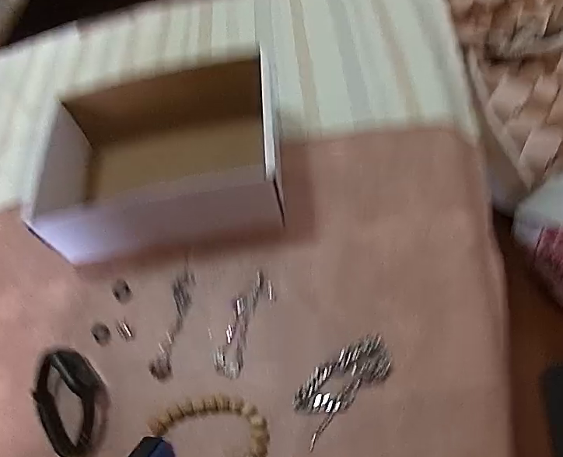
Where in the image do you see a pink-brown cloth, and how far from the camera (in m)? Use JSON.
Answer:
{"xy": [416, 284], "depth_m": 0.320}

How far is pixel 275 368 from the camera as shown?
0.306 meters

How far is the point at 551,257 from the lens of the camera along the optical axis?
61.3 centimetres

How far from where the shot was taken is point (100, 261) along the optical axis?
0.363 metres

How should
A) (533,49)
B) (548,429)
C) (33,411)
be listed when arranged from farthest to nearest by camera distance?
1. (533,49)
2. (548,429)
3. (33,411)

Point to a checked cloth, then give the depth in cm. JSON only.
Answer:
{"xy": [533, 35], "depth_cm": 69.9}

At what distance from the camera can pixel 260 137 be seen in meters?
0.388

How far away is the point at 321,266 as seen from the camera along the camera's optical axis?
335mm

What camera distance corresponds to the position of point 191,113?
1.308ft

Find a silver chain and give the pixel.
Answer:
[346,377]

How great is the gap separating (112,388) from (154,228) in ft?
0.381

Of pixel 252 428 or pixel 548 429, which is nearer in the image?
pixel 252 428

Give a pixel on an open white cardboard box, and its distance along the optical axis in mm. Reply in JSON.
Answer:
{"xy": [167, 167], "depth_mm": 389}

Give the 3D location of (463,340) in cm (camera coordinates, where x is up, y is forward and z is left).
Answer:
(-7.4, 29.7, -12.1)

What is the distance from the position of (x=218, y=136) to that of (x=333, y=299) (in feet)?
0.559

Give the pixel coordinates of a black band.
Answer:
(66, 400)

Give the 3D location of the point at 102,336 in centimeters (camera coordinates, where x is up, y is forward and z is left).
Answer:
(-7.5, 33.4, 13.6)

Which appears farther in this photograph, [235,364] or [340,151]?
[340,151]

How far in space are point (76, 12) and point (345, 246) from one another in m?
1.396

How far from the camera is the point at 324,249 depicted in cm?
34.1

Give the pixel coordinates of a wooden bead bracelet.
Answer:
(222,439)

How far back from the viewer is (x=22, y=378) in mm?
328

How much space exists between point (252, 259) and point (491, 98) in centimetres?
56.9
